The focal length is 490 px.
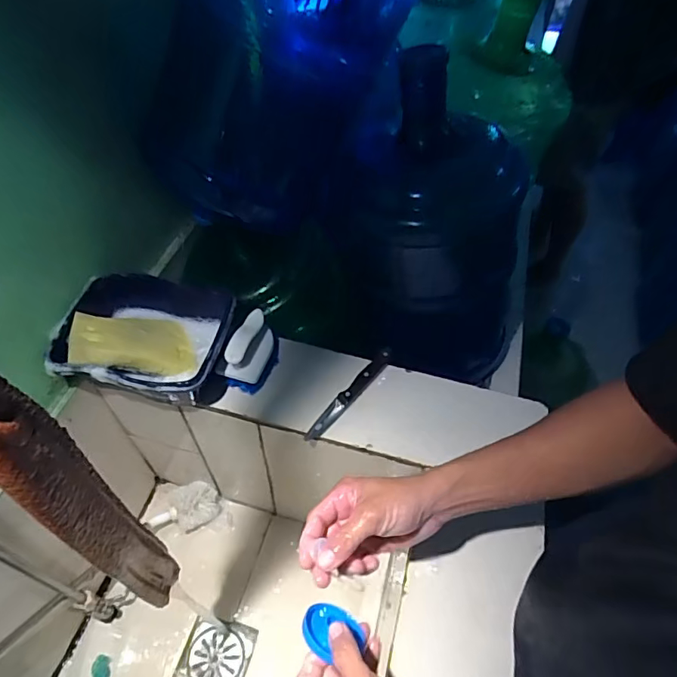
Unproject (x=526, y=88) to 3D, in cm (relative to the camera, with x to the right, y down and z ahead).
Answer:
(28.5, -38.0, 75.5)

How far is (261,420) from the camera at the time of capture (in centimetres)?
62.9

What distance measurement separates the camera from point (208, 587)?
0.837 metres

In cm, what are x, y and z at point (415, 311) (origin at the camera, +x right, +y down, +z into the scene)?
(11.1, -3.8, 70.9)

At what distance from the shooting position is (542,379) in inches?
52.18

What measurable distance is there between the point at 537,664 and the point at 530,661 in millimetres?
16

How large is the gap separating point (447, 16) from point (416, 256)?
65.9 centimetres

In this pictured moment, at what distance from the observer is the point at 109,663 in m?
0.754

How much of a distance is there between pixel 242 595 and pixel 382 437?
16.63 inches

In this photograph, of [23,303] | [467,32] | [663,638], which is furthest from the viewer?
[467,32]

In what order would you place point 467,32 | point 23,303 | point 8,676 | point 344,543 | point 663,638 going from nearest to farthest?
1. point 663,638
2. point 344,543
3. point 23,303
4. point 8,676
5. point 467,32

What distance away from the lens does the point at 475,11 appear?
99.5 cm

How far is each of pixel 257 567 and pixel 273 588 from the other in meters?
0.043

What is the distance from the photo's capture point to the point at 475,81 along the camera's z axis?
0.740 meters

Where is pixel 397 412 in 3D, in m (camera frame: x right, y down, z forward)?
(0.076, 0.098, 0.635)

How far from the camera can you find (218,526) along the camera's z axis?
2.929 ft

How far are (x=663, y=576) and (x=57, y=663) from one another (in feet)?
2.850

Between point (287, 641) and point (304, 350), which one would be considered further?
point (287, 641)

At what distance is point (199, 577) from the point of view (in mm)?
841

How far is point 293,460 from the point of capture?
2.667 feet

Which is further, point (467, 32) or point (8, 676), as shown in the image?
point (467, 32)

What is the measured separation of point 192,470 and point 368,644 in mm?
579

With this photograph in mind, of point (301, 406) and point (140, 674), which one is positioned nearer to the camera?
point (301, 406)
